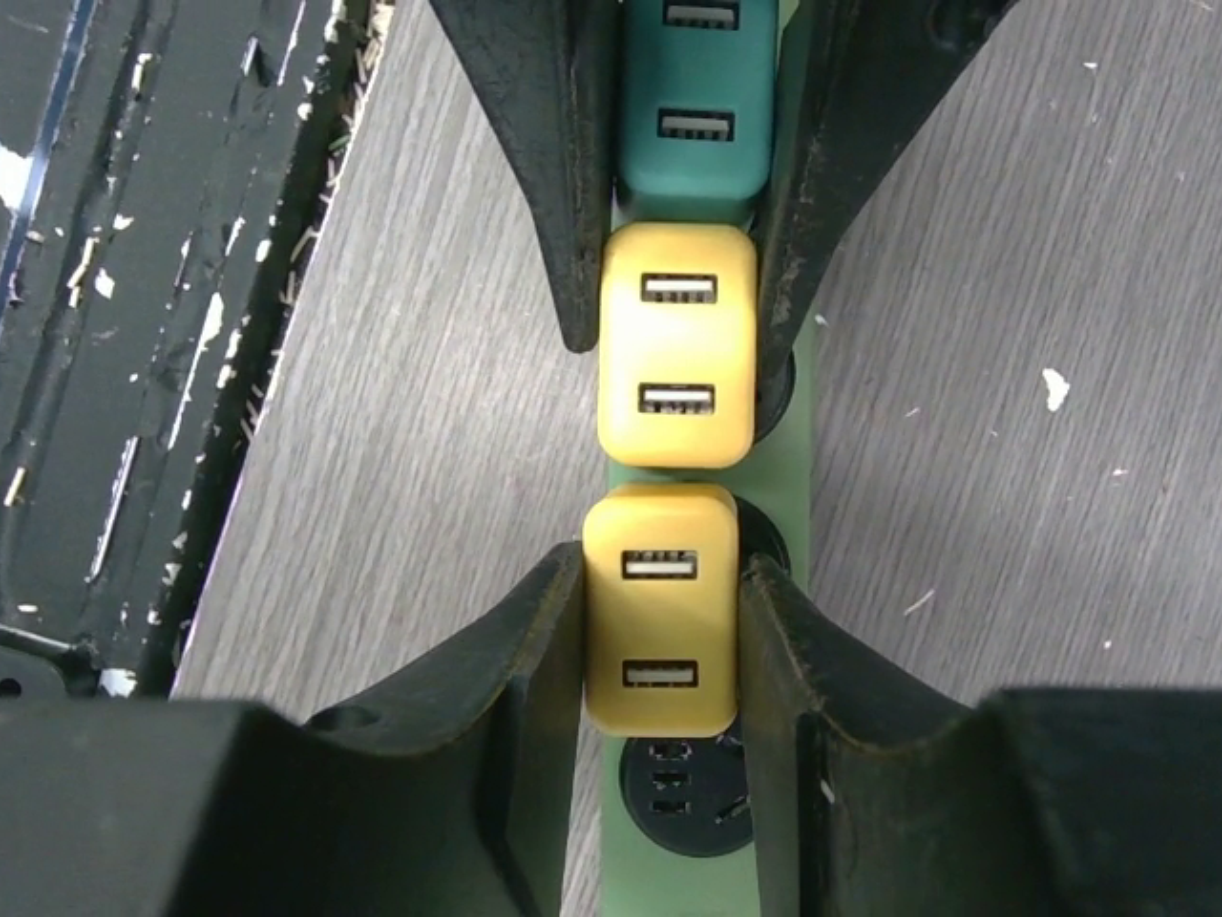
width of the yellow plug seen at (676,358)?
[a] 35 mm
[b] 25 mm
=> [b] 25 mm
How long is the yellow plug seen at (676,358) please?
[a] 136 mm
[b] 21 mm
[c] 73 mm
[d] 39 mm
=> [d] 39 mm
